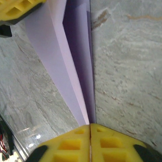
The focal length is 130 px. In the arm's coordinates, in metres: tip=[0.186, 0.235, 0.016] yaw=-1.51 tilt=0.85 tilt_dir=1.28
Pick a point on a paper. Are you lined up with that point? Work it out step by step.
Paper: pixel (71, 67)
Going straight down, the gripper lands at: (94, 129)
Offset right in the image ≈ -0.020 m
Offset up in the image ≈ 0.044 m
Image right, in the arm's axes = (cos(yaw), sin(yaw)) = (cos(-1.51), sin(-1.51)) = (0.061, -0.998)
Image up, in the arm's axes = (-sin(yaw), cos(yaw)) = (0.998, 0.061)
Move = offset right · image right + offset up · image up = -0.020 · (0.061, -0.998) + 0.044 · (0.998, 0.061) = (0.043, 0.023) m
New position = tip + move = (0.186, 0.235) + (0.043, 0.023) = (0.229, 0.258) m
Distance to move = √(0.043² + 0.023²) = 0.049 m
Lined up (within 0.02 m)? 0.049 ≥ 0.02, so no
